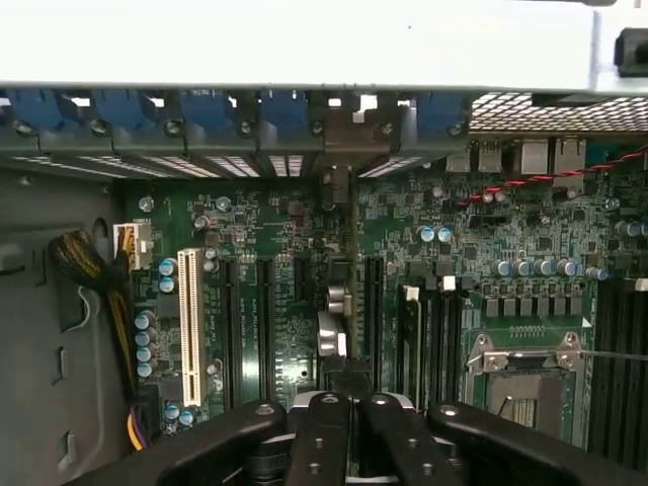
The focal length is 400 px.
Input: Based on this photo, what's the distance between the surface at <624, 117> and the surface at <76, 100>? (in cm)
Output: approximately 20.3cm
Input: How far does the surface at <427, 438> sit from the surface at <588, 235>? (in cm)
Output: approximately 20.9cm
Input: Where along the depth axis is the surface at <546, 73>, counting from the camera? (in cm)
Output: approximately 7.7cm
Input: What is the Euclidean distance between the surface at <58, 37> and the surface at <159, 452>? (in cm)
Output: approximately 8.2cm
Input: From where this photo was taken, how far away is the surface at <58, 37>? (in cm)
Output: approximately 7.0cm
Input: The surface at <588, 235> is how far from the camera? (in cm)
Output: approximately 23.8cm
